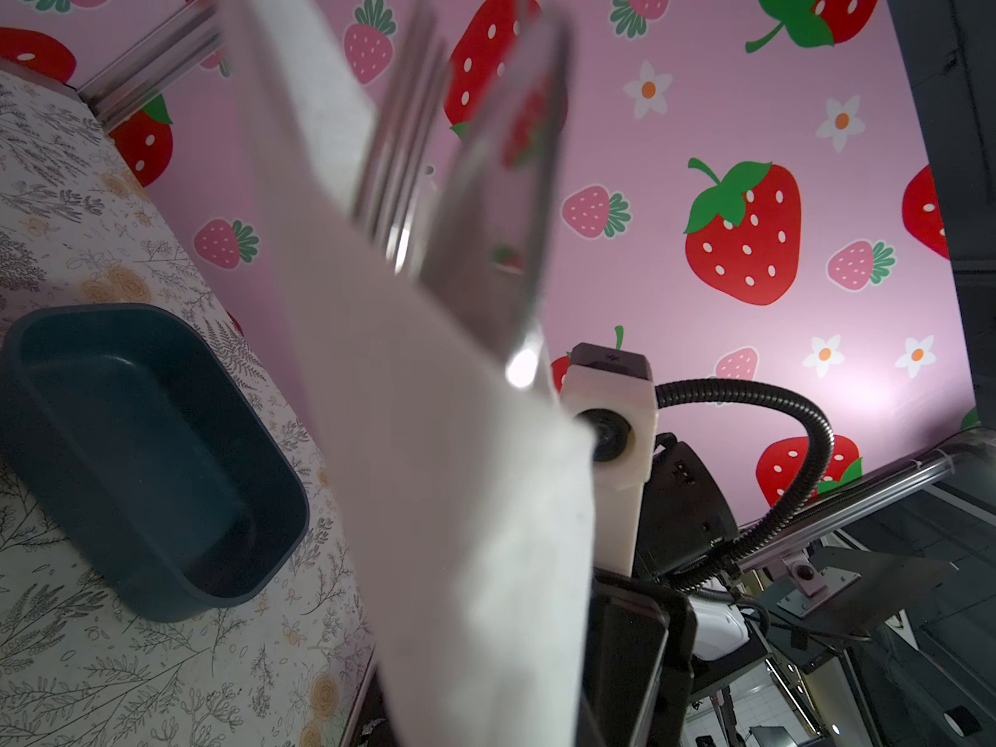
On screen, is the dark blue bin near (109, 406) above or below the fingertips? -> above
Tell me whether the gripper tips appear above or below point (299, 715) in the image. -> above
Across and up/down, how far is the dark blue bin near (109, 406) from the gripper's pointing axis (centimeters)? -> left: 34.8 centimetres, then down: 8.4 centimetres
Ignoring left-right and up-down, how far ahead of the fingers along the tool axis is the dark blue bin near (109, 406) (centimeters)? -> 26.4 centimetres
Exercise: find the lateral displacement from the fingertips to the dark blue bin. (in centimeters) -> left: 34.8 centimetres
